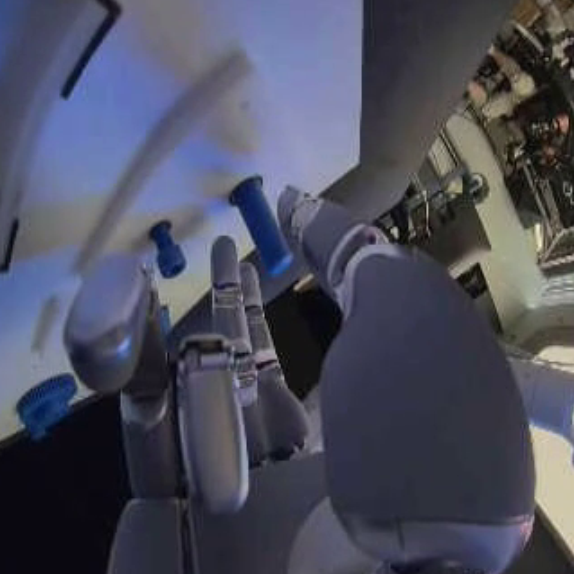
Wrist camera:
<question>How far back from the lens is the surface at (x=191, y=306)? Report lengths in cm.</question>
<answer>26.7 centimetres or so.</answer>
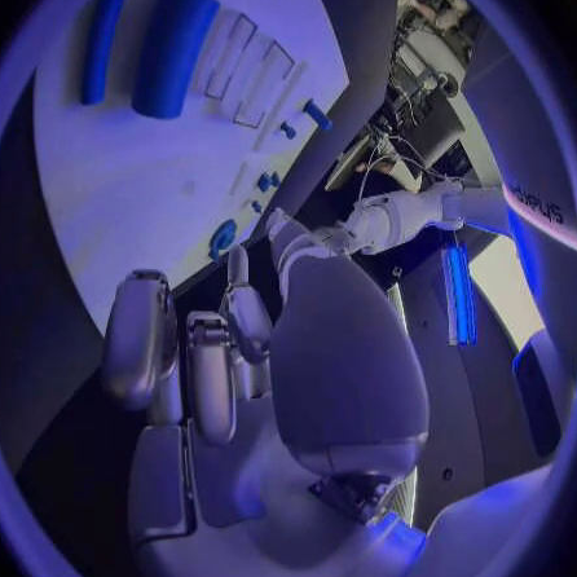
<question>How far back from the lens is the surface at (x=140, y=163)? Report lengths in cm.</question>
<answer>9.0 centimetres or so.</answer>
